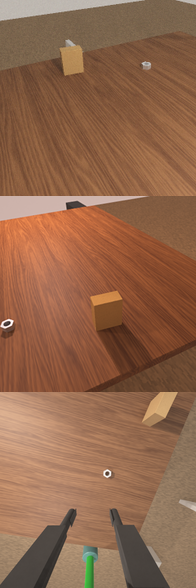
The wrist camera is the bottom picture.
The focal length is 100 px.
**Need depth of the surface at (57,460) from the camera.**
435 mm.

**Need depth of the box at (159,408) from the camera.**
314 mm.

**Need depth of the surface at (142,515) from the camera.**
534 mm.

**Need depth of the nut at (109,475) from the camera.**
449 mm.

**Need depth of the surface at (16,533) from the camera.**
534 mm.

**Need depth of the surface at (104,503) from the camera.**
505 mm.

